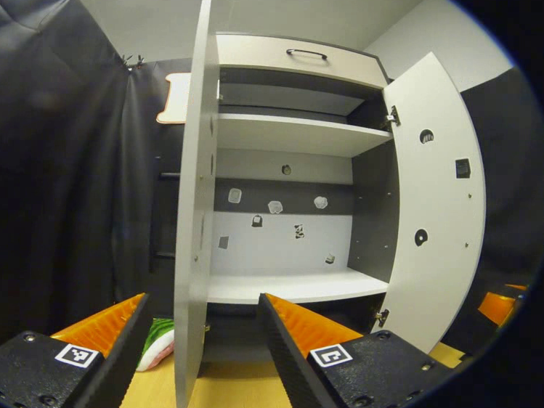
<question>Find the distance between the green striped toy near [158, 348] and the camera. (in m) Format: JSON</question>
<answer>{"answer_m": 0.470}</answer>
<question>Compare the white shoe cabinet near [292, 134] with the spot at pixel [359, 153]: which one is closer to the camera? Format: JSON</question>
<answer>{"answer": "white shoe cabinet near [292, 134]"}</answer>
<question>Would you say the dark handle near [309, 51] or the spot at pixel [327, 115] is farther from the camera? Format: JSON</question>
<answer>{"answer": "spot at pixel [327, 115]"}</answer>
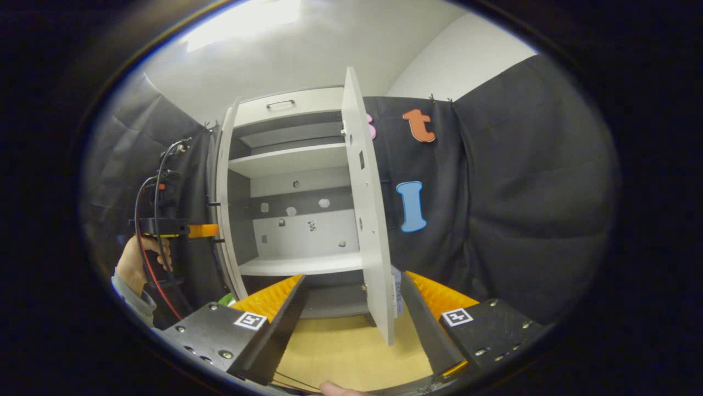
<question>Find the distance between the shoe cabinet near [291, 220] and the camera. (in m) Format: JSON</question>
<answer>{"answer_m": 0.821}</answer>
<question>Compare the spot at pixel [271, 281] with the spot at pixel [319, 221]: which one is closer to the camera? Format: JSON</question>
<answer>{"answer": "spot at pixel [271, 281]"}</answer>
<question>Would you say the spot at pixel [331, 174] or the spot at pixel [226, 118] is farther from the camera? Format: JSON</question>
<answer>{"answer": "spot at pixel [331, 174]"}</answer>
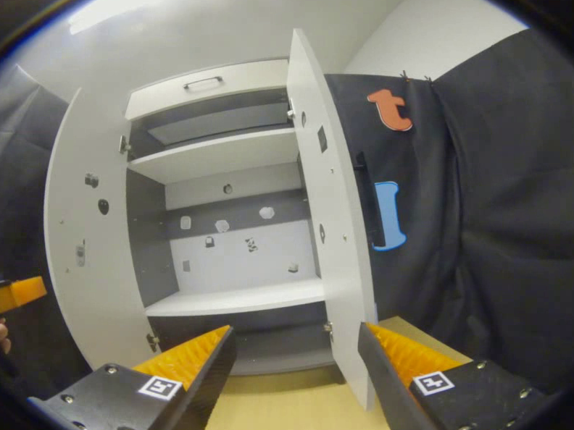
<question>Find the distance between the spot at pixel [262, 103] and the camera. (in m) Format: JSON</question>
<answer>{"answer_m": 0.622}</answer>
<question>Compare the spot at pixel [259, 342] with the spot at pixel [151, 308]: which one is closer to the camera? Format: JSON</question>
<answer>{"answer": "spot at pixel [151, 308]"}</answer>
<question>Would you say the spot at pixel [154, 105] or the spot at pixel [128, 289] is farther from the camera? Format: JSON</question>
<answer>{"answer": "spot at pixel [154, 105]"}</answer>
